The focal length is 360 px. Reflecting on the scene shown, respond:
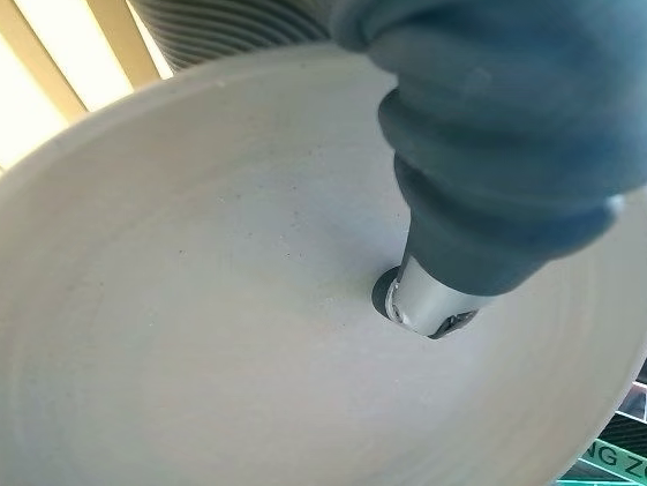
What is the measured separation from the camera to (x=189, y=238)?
10.8 centimetres

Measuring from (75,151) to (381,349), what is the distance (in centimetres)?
12.4

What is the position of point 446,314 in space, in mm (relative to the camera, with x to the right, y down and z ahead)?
(36, 21, 105)

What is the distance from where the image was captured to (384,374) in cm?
15.7

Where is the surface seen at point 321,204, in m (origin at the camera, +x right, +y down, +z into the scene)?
(-0.001, -0.012, 0.111)

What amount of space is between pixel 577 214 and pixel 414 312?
5.4 cm

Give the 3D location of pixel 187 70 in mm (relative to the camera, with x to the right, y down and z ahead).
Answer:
(-26, -33, 71)

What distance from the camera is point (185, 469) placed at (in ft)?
0.449

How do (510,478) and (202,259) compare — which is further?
(510,478)

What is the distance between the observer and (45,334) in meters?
0.100

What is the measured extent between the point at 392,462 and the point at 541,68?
16.5cm

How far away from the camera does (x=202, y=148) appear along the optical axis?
0.313ft

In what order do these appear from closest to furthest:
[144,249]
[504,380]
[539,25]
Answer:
[539,25] → [144,249] → [504,380]

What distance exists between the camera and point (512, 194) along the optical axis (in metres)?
0.069

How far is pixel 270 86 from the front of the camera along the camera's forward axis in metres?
0.085

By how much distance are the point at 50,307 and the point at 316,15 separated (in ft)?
0.324

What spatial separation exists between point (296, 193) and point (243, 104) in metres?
0.031

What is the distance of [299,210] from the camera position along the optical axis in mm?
111

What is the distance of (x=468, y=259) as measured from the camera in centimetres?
7.8

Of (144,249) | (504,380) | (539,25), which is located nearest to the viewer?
(539,25)

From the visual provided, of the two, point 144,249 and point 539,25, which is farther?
point 144,249

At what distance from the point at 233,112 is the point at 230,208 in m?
0.029
